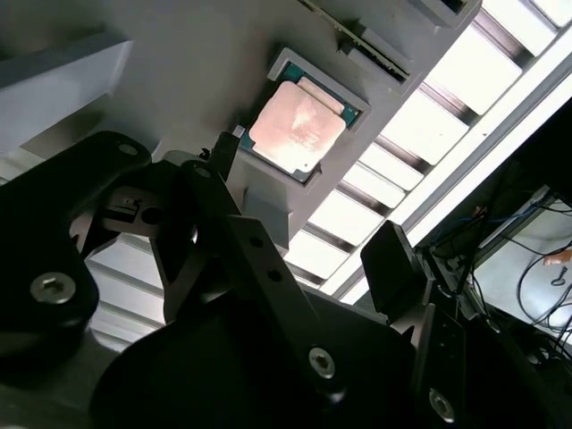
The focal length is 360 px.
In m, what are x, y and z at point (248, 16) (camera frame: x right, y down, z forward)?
(-0.018, -0.099, 0.178)

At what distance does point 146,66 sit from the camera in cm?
19.1

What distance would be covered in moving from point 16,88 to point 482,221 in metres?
1.230

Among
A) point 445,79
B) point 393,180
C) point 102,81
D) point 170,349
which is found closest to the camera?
point 170,349

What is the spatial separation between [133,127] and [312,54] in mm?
112

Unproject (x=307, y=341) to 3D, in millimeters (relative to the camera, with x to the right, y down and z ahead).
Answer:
(4, 24, 66)

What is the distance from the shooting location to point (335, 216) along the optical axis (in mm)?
253

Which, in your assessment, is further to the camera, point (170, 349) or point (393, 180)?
point (393, 180)

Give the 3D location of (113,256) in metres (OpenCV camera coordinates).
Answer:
(-0.131, 0.033, 0.270)

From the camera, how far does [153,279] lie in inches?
11.19

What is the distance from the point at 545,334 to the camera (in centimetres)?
150.1

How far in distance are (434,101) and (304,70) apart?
8.4cm

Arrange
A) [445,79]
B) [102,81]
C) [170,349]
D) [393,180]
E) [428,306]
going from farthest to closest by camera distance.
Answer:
[393,180] → [445,79] → [102,81] → [428,306] → [170,349]

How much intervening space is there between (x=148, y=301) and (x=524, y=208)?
1002 millimetres

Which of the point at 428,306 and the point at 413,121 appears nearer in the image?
the point at 428,306

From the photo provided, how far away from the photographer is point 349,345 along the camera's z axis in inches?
3.10

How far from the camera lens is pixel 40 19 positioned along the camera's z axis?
178mm

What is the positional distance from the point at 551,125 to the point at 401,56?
1041 millimetres

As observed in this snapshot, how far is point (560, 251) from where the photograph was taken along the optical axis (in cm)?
116.3

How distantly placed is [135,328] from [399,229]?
267mm

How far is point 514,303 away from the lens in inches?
51.90

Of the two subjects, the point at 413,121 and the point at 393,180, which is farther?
the point at 393,180

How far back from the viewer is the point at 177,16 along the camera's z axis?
178 mm
